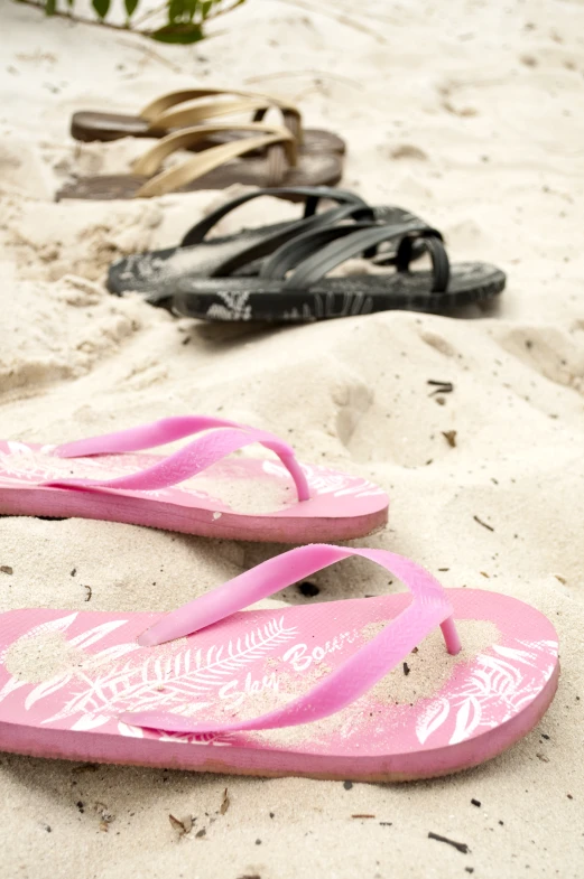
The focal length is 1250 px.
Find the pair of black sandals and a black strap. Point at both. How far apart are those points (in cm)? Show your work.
Pair of black sandals: pixel (306, 267), depth ≈ 84.4 cm
Black strap: pixel (280, 190), depth ≈ 92.2 cm
Gap across the image ≈ 6.9 cm
Depth gap = 92.2 - 84.4 = 7.8 cm
Total distance = √(gap across the image² + depth gap²) = √(6.9² + 7.8²) = 10.4 cm
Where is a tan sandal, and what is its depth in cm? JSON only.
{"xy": [213, 165], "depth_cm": 102.5}
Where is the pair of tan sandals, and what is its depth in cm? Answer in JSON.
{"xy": [210, 147], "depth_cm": 115.3}
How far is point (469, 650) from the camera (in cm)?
58.3
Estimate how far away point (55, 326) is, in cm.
84.5
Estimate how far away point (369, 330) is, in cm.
81.7
